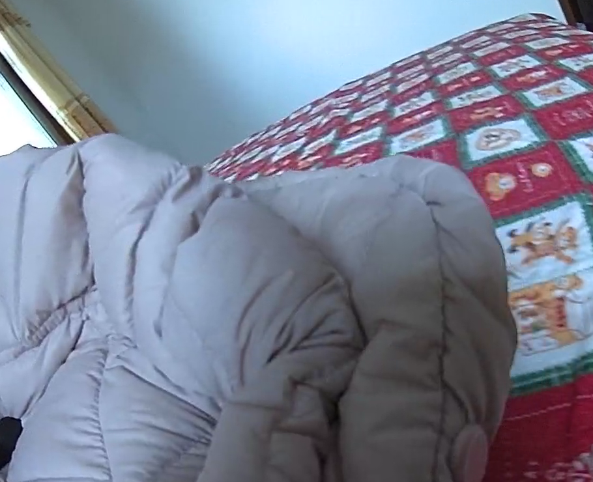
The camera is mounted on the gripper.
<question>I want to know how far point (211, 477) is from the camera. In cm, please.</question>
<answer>Point (211, 477) has a depth from the camera of 5.9 cm.</answer>
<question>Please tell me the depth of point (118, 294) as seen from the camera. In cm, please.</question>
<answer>The estimated depth of point (118, 294) from the camera is 12.0 cm.</answer>
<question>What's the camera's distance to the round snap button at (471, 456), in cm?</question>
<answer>Relative to the camera, the round snap button at (471, 456) sits at a depth of 6.8 cm.</answer>
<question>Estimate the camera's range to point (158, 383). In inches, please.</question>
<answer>Along the camera's viewing axis, point (158, 383) is 4.5 in out.</answer>
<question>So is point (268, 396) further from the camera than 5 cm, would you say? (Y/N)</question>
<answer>Y</answer>
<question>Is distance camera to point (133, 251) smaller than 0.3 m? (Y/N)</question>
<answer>Y</answer>
